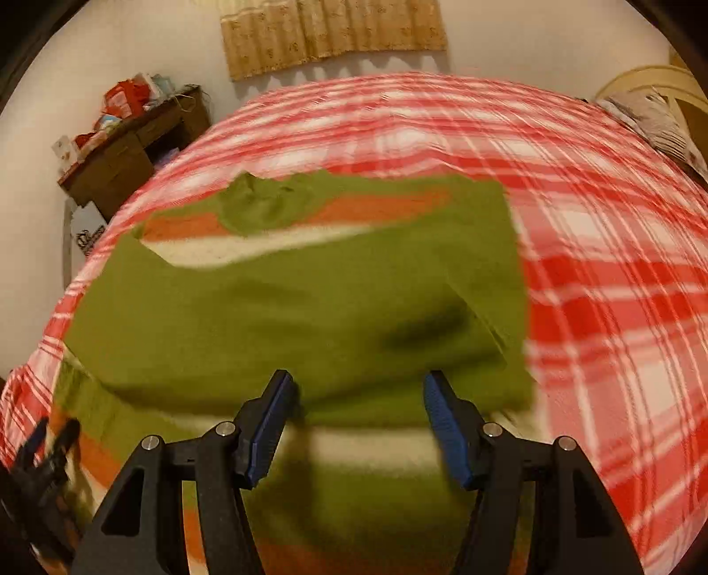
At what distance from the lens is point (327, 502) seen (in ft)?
0.308

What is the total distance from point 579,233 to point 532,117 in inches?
16.36

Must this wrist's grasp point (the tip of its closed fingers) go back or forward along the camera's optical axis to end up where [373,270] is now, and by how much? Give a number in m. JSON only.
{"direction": "forward", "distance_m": 0.030}

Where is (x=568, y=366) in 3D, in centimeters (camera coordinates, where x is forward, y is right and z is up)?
(11.4, 11.9, -3.5)

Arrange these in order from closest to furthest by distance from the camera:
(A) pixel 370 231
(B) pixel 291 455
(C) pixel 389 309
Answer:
(B) pixel 291 455 < (C) pixel 389 309 < (A) pixel 370 231

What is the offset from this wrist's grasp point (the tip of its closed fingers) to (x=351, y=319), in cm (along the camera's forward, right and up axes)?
(0.7, -0.3, 2.9)

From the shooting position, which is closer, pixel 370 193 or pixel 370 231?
pixel 370 231

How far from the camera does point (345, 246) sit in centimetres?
18.0

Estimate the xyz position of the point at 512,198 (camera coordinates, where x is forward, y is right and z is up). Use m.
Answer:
(0.204, 0.143, 0.096)

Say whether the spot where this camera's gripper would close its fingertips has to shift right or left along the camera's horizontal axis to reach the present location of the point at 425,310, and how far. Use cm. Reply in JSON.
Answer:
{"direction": "right", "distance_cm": 3.2}

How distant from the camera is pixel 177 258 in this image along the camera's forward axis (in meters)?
0.213

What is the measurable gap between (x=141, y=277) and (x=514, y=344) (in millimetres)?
287

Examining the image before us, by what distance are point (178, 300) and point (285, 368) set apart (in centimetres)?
10.7

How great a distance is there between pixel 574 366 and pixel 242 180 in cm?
33.9

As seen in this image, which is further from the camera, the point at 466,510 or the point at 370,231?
the point at 370,231

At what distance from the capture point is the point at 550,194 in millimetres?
205

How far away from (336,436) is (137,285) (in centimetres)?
21.1

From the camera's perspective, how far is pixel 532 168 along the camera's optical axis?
23.5 cm

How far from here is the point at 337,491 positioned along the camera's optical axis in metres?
0.097

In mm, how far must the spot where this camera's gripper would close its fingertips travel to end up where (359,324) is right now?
27

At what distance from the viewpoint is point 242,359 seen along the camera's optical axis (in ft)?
0.441

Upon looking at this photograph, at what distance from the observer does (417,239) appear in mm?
168

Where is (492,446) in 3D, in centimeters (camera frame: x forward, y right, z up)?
(6.3, 3.9, -4.1)

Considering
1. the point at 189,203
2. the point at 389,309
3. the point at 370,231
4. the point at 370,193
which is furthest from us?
the point at 189,203

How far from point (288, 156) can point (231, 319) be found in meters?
0.261

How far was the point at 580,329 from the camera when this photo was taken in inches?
4.92

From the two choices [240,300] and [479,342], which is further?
[240,300]
